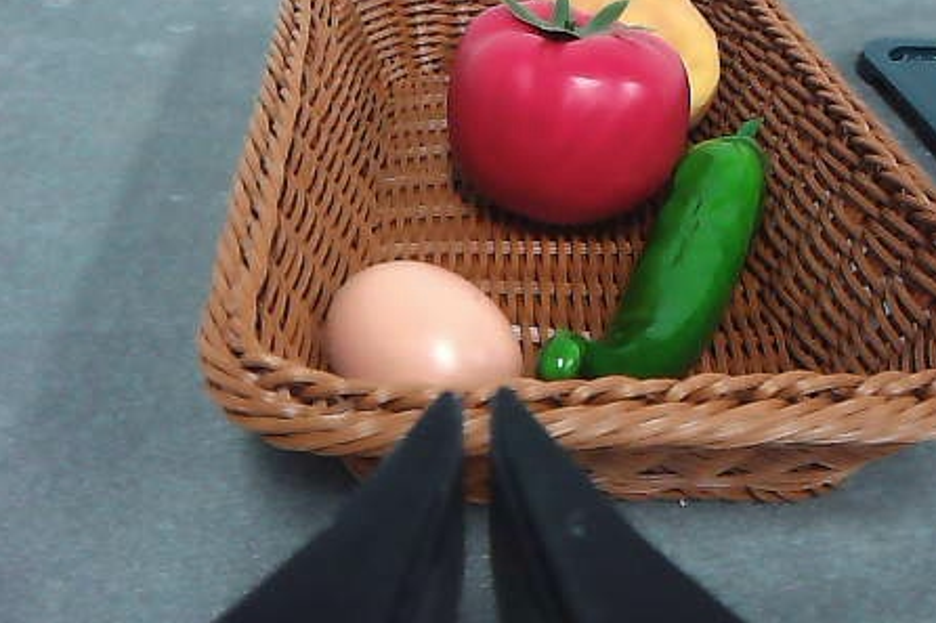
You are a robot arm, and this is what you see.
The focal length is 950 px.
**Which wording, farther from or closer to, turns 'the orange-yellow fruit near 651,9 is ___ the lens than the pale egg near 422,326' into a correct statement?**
farther from

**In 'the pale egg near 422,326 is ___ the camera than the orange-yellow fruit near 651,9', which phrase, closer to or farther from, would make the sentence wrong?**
farther from

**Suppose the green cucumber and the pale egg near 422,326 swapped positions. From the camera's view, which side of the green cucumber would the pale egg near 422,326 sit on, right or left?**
right

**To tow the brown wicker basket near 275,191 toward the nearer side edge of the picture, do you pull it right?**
no

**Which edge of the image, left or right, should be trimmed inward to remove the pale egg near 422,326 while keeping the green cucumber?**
left

